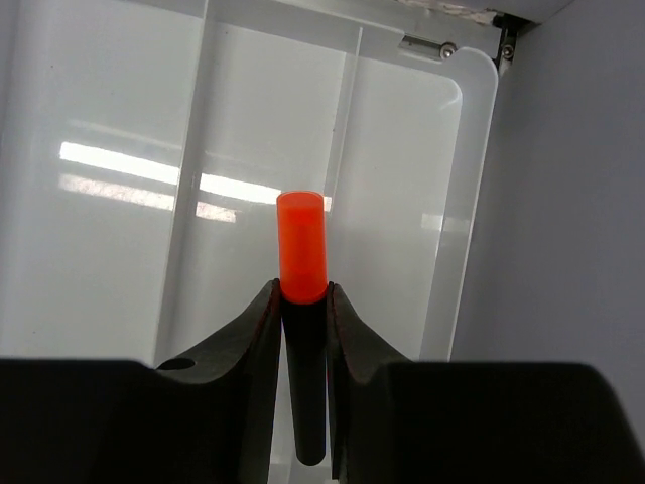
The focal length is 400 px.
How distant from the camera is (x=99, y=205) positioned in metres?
0.223

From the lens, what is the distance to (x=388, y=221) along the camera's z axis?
0.250 m

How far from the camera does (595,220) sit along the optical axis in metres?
0.188

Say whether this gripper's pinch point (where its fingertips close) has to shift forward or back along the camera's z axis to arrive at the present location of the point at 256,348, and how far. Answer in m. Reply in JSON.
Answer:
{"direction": "back", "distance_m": 0.062}

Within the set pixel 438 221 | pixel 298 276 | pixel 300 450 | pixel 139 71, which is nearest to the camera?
pixel 298 276

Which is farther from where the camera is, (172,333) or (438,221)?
(438,221)

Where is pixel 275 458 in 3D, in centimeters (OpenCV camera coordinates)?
(-3.0, 13.3, 24.8)

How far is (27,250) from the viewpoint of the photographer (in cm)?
21.9

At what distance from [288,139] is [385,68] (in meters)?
0.075

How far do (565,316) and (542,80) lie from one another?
0.479ft

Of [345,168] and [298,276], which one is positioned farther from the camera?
[345,168]

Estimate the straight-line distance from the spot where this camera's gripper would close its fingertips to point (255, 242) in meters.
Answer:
0.096

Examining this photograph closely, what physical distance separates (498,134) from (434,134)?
6.2 centimetres

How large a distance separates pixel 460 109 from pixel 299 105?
103mm

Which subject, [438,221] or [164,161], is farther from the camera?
[438,221]

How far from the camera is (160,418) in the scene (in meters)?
0.039

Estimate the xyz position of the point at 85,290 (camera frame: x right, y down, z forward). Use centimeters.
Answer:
(-13.6, 2.5, 22.5)

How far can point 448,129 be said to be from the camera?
0.253 meters

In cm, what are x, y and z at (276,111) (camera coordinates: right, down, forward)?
(-2.7, -8.1, 23.4)

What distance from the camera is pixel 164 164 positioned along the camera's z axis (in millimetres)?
226

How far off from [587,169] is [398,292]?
12.3 centimetres

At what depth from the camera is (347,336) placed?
0.093 metres

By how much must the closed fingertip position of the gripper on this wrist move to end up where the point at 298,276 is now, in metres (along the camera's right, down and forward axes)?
(-0.001, -0.007, -0.022)

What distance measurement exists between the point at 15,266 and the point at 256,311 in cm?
18.8

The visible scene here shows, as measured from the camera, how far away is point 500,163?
273mm

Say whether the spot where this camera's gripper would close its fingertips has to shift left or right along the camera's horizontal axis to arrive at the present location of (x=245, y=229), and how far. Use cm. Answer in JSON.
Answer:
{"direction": "left", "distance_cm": 4.0}

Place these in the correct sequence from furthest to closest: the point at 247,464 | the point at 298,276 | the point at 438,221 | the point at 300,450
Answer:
the point at 438,221, the point at 300,450, the point at 298,276, the point at 247,464
